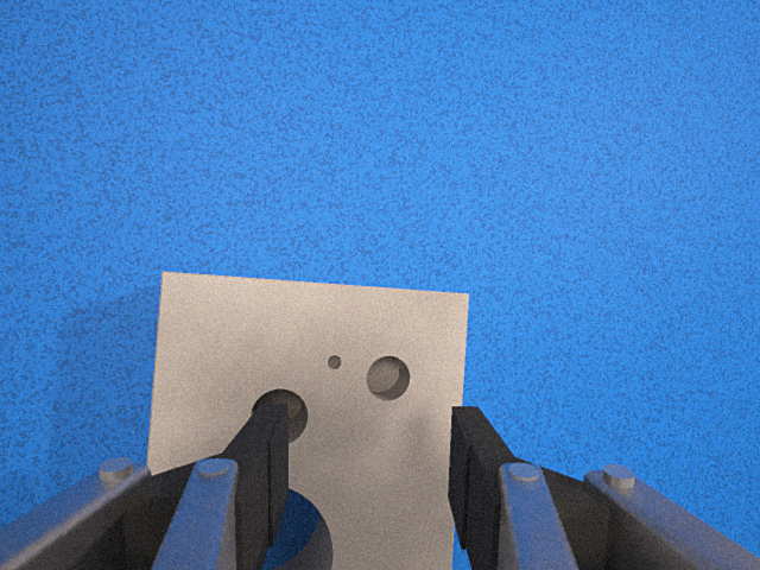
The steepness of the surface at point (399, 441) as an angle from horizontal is 0 degrees.
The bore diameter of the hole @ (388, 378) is 0.5 inches.
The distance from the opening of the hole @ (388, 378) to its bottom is 0.5 inches.
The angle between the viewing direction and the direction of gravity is 12 degrees.
